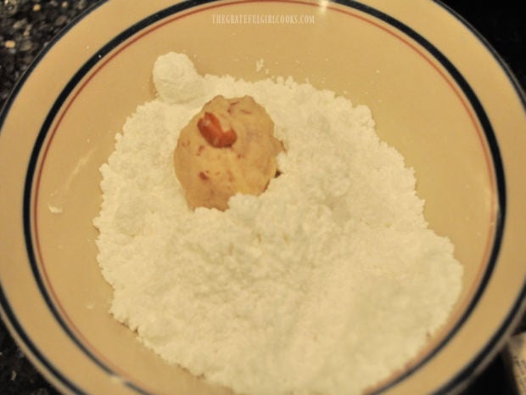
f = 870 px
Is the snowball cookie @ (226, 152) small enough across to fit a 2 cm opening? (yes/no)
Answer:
no
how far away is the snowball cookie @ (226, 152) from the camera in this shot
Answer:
approx. 22.9 cm
